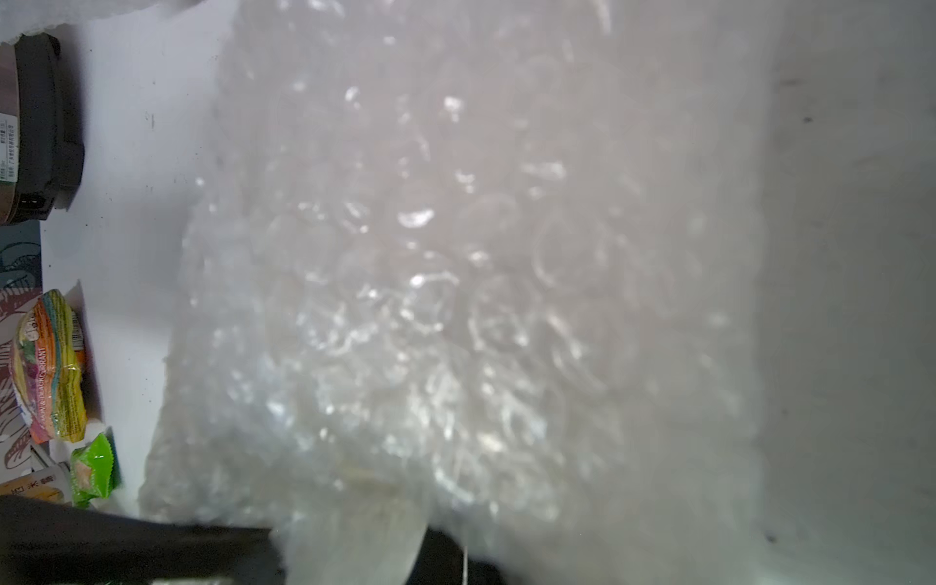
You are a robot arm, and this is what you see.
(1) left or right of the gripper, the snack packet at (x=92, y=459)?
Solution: Left.
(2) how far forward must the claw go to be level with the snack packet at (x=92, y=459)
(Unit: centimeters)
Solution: 13 centimeters.
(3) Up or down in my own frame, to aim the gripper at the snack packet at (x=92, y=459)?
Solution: Down.
